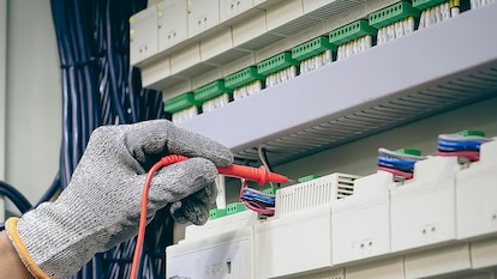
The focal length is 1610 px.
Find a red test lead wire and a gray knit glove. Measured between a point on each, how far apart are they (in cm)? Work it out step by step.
Red test lead wire: at (143, 213), depth ≈ 137.4 cm
Gray knit glove: at (117, 196), depth ≈ 140.3 cm
Gap in the image plane ≈ 3.0 cm
Depth gap = 140.3 - 137.4 = 2.9 cm
Straight-line distance = √(gap in the image plane² + depth gap²) = √(3.0² + 2.9²) = 4.2 cm
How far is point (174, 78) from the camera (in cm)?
166.4
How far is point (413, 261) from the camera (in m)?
1.336
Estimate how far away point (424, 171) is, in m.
1.323
